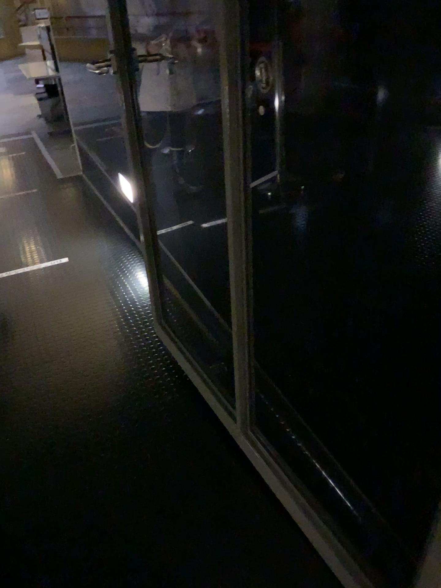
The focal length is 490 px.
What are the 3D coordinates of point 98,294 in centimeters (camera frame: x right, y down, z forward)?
(-63, 3, 256)

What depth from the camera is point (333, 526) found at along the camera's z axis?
3.98 ft

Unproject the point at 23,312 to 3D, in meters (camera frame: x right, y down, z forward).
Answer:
(-0.99, 0.12, 2.45)

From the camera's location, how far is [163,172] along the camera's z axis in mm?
1464

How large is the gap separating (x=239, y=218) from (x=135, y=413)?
969 mm

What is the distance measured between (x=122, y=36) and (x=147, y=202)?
0.50 meters

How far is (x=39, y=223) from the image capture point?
354cm

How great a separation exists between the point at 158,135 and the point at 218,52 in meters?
0.45

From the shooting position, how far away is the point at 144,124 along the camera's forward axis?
141 centimetres

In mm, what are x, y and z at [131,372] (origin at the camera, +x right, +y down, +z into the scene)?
(-356, 340, 1964)

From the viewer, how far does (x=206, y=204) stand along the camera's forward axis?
1256 mm

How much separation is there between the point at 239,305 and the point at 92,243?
2.12 m

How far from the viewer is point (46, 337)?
2230 mm

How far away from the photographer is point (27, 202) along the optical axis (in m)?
3.95

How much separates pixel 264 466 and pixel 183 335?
61cm

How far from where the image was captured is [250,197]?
1048mm

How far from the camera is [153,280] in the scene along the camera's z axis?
6.37ft
